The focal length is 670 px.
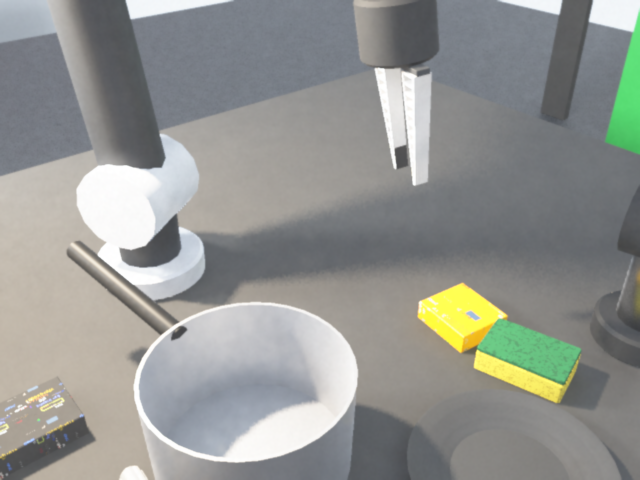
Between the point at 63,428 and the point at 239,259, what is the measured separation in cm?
36.1

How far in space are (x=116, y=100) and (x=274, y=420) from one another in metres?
0.399

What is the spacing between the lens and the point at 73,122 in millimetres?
3349

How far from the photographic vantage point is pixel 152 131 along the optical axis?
2.638 ft

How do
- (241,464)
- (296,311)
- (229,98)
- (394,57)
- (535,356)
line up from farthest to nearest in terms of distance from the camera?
(229,98) > (535,356) > (296,311) > (394,57) > (241,464)

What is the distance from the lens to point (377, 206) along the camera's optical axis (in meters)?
1.084

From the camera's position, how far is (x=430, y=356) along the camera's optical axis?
31.03 inches

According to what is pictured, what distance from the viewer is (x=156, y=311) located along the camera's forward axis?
0.669 meters

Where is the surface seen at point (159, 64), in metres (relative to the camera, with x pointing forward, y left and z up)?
(4.106, 0.989, 1.081)

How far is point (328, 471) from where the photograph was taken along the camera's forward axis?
22.86 inches

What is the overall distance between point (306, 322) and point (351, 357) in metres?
0.077

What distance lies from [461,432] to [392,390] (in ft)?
0.301

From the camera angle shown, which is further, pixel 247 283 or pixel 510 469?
pixel 247 283

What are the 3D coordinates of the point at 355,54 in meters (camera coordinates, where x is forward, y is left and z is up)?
(4.280, -0.228, 1.191)

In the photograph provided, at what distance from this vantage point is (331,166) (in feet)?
3.951

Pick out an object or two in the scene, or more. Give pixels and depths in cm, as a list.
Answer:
- pot [239,388]: 73.9 cm
- box [459,316]: 81.0 cm

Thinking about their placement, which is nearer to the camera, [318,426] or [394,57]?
[394,57]

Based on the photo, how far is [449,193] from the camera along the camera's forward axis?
44.13 inches
